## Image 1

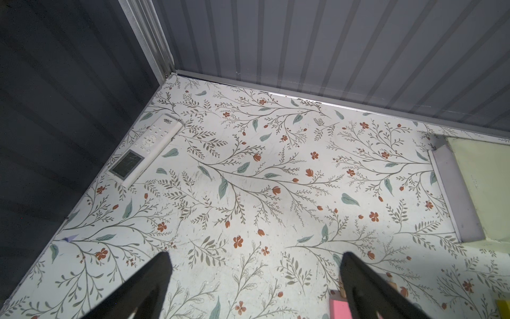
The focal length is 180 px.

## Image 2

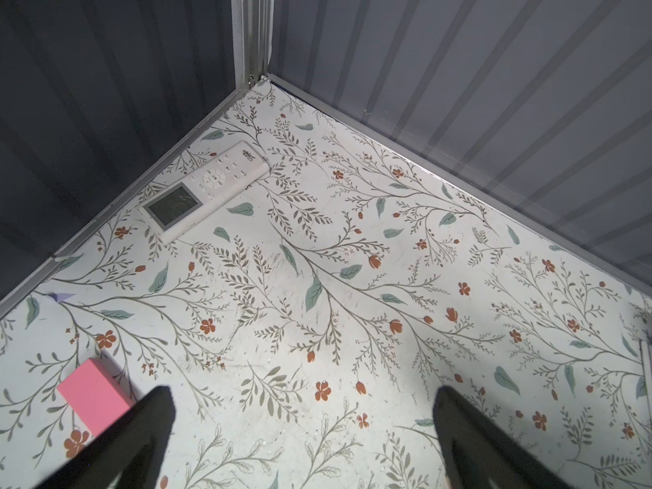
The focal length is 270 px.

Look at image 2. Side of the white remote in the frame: left.
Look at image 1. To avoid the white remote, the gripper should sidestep right.
